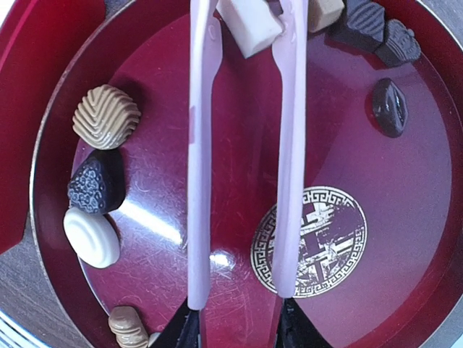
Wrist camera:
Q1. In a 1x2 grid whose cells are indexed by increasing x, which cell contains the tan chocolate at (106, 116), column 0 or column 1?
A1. column 0

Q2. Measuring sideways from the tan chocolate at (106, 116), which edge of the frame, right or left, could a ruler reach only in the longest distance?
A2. right

